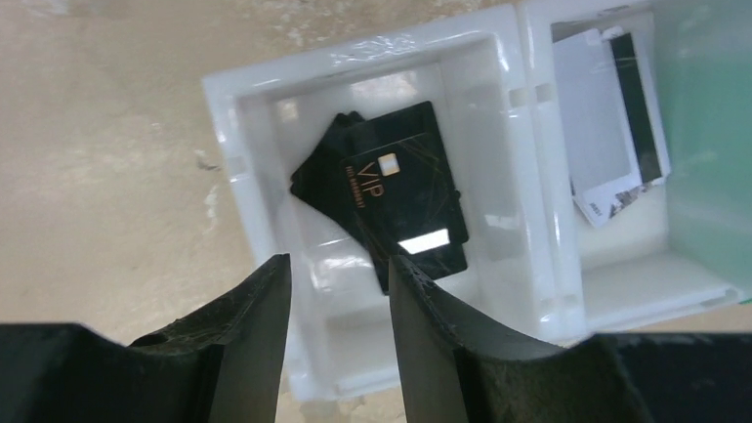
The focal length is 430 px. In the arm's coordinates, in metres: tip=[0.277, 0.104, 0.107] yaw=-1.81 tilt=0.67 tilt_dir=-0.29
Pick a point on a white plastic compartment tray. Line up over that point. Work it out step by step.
White plastic compartment tray: pixel (345, 368)
Where the gripper would land: (334, 216)
Offset right in the image ≈ 0.006 m
Offset up in the image ≈ -0.078 m
Image right, in the arm's axes = (cos(yaw), sin(yaw)) = (cos(-1.81), sin(-1.81)) = (-0.237, -0.972)
Image up, in the arm's axes = (-sin(yaw), cos(yaw)) = (0.972, -0.237)
Move = offset right × image right + offset up × image up = 0.006 × (-0.237, -0.972) + (-0.078) × (0.972, -0.237) = (-0.077, 0.013) m
New position = tip + move = (0.277, 0.104) + (-0.077, 0.013) = (0.200, 0.117) m
Distance to move = √((-0.077)² + 0.013²) = 0.078 m
Lined up to begin with (within 0.02 m)? 0.078 ≥ 0.02, so no
